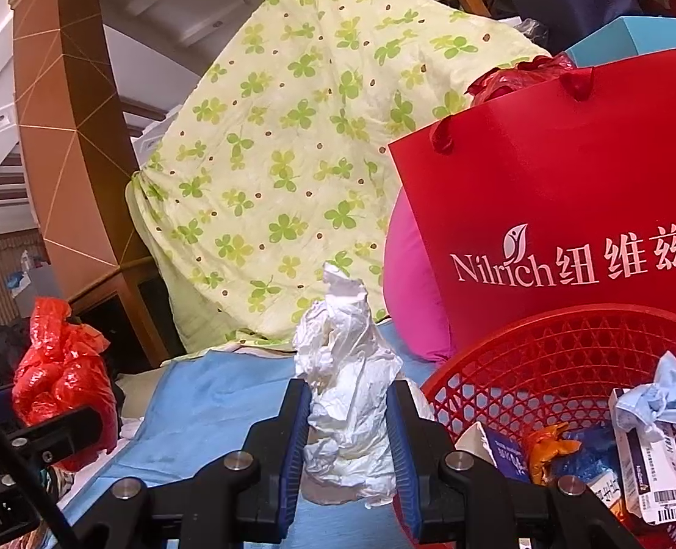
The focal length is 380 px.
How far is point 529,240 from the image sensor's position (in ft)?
0.98

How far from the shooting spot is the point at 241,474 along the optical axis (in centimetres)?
7.1

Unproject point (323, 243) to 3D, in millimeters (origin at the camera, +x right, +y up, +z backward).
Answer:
(-48, 104, -1233)

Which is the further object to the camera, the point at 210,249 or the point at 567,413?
the point at 210,249

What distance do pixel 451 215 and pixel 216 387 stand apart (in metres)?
0.73

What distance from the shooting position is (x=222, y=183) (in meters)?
1.29

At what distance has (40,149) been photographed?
3.748 ft

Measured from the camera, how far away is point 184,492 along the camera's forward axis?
6.8 cm

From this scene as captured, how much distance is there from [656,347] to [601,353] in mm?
54

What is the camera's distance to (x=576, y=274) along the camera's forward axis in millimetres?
279

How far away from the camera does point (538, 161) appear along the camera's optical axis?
263 millimetres

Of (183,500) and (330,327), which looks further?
(330,327)

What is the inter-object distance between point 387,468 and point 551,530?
0.195 feet

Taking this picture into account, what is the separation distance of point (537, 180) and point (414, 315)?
0.39 m

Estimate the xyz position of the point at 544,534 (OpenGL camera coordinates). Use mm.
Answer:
(44, -55, -56)

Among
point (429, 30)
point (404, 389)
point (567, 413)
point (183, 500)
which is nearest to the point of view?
point (183, 500)

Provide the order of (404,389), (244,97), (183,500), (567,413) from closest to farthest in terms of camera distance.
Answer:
(183,500) → (404,389) → (567,413) → (244,97)

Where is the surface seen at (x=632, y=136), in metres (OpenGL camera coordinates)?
(0.226, 0.109, -0.203)

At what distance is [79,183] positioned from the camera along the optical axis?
3.777 ft

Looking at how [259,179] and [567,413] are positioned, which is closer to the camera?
[567,413]

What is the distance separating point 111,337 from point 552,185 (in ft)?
4.88

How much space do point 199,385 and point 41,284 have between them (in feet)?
12.99

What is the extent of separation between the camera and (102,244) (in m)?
1.18
